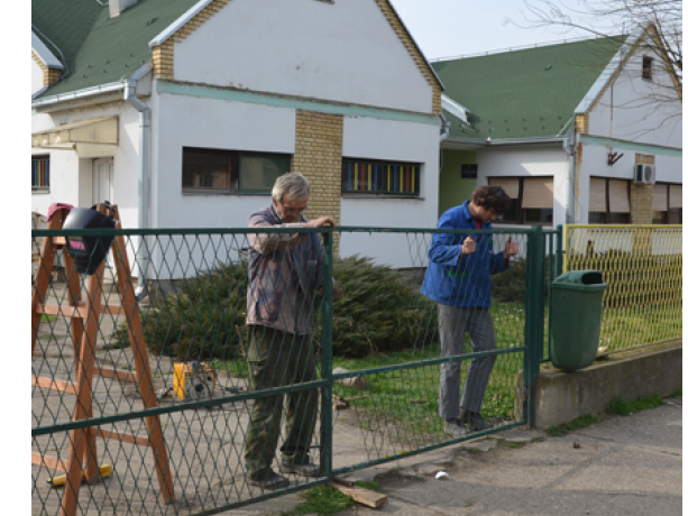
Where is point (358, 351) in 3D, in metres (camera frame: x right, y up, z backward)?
(0.16, -1.05, -9.20)

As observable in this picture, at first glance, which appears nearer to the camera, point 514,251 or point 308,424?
point 308,424

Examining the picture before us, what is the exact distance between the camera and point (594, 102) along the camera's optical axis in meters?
20.8

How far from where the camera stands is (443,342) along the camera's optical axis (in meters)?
5.89

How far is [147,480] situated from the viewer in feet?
16.4

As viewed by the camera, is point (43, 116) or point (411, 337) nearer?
point (411, 337)

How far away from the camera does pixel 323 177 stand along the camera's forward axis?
16.0 m

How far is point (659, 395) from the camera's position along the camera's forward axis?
764 cm

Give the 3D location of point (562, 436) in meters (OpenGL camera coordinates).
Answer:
(1.67, -1.37, -6.26)

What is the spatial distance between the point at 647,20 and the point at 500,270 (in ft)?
33.6

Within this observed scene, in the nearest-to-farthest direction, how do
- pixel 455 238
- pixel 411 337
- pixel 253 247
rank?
pixel 253 247 < pixel 455 238 < pixel 411 337

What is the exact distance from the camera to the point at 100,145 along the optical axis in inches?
567

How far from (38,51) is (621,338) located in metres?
13.2

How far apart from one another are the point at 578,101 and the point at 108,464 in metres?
18.8

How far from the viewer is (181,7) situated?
15233 millimetres

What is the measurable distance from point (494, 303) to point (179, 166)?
853 centimetres

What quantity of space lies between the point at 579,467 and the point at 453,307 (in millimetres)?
1369

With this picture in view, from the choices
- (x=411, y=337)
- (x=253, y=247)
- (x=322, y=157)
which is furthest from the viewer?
(x=322, y=157)

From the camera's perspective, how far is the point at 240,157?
14.8 metres

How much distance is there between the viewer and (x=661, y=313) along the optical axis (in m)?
8.31

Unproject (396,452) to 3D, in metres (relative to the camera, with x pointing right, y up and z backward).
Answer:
(0.36, -1.31, -5.54)

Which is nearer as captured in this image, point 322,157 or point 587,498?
point 587,498

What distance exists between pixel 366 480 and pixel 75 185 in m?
12.4
